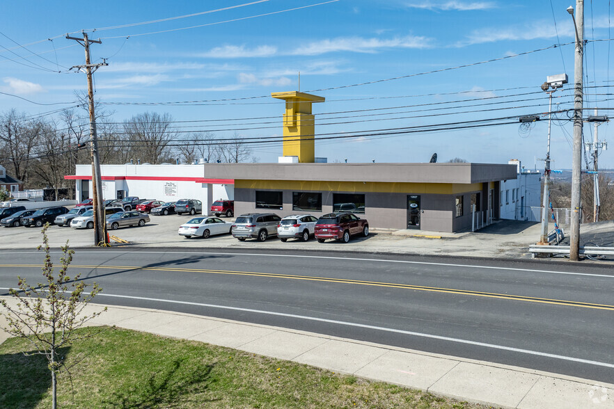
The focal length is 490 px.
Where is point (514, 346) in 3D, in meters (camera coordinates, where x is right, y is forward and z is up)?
(4.09, 9.74, -2.81)

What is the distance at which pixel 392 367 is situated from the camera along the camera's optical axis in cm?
855

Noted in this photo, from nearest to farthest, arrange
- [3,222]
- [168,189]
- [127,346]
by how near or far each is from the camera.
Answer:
[127,346] → [3,222] → [168,189]

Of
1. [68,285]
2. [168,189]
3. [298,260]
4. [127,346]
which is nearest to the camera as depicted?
[127,346]

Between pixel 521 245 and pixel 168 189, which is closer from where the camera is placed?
pixel 521 245

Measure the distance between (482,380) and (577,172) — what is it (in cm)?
1478

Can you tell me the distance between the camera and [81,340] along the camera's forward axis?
1072 centimetres

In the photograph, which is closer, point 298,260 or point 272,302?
point 272,302

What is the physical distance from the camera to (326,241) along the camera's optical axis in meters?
29.7

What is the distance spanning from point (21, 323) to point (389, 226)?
24100 mm

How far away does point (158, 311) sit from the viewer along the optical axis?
521 inches

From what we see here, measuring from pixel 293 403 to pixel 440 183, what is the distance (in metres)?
25.2

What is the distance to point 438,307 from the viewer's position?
12.9 metres

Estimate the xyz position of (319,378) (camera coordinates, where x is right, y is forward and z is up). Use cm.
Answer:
(20, 819, -290)

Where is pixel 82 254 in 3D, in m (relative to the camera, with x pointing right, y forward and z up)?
(-12.25, 26.91, -2.72)

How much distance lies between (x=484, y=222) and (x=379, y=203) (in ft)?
30.7

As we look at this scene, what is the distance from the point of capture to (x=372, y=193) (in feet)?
109

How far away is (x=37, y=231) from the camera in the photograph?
136 ft

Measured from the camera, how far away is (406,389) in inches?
300

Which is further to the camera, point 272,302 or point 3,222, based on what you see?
point 3,222

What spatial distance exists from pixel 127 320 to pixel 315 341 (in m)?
5.17

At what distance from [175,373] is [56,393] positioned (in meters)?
1.91

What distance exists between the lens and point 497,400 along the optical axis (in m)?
7.12
